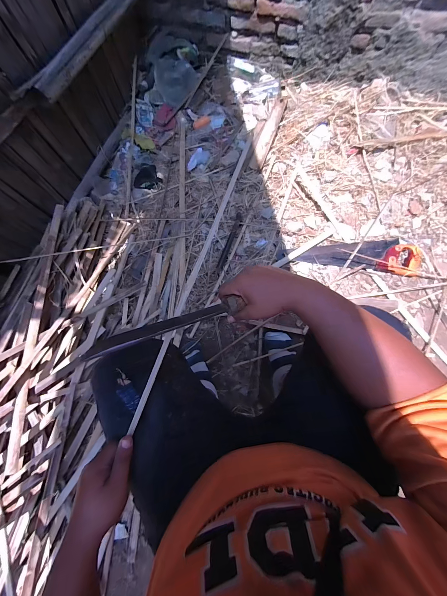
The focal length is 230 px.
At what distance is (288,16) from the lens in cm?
92.6

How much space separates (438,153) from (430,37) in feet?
1.420

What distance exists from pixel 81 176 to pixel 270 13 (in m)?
1.000

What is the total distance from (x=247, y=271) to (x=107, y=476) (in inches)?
14.21

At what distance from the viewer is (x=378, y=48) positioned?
0.950 meters

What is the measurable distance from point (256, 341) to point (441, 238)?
2.590 feet

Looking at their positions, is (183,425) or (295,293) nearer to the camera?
(295,293)

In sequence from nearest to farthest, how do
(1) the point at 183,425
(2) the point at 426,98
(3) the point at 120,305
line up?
(1) the point at 183,425, (3) the point at 120,305, (2) the point at 426,98

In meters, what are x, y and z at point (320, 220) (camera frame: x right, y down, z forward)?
(0.367, -0.295, 0.881)

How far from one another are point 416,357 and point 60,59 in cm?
117.8

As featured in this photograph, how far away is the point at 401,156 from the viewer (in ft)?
3.057

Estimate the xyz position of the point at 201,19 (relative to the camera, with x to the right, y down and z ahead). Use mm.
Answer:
(-97, -1223, 1022)

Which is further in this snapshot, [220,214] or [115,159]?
[115,159]

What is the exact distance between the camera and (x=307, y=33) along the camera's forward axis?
3.116 feet

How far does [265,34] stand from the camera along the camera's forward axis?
994 mm

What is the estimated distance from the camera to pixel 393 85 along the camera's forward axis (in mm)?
1004

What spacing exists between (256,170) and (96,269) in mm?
736

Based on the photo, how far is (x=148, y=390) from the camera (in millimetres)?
370

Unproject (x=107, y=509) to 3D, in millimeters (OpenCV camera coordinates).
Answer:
(-157, 286, 314)

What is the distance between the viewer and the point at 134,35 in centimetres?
100.9

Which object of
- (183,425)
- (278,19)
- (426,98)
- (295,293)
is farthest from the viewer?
(426,98)

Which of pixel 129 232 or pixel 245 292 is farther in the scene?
pixel 129 232

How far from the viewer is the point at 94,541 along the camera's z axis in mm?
297
